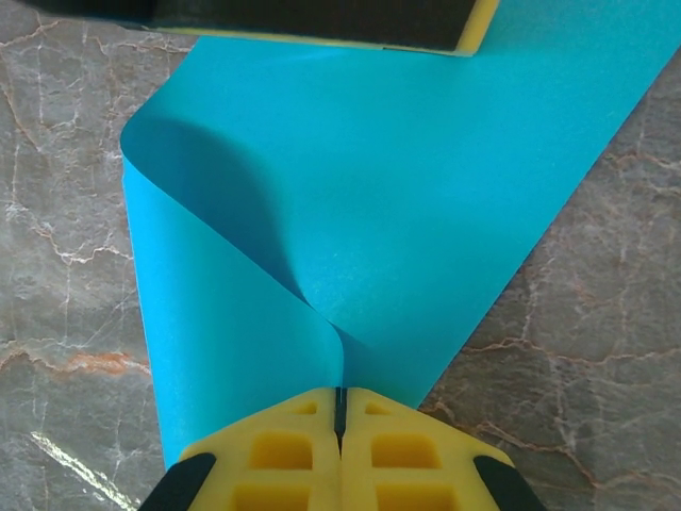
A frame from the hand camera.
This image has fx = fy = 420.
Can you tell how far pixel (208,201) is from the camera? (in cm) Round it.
10 cm
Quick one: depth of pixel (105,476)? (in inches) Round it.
4 in
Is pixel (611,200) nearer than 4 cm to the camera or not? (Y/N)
N
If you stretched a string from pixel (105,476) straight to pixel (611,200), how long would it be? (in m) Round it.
0.14 m
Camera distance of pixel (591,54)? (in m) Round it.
0.08 m
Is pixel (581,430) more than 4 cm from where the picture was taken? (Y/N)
Y
